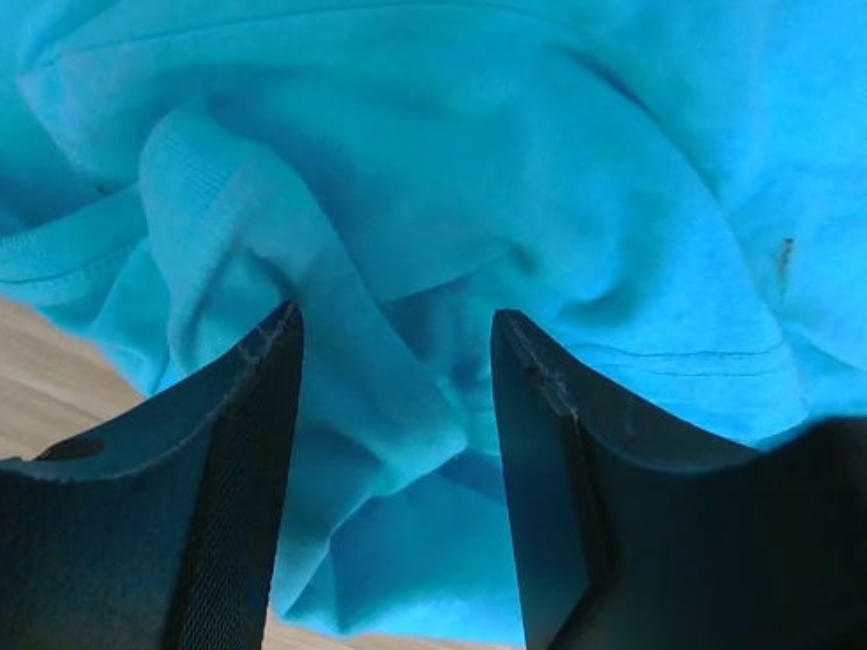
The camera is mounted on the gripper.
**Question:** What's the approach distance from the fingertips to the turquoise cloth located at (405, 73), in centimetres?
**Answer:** 3.9 cm

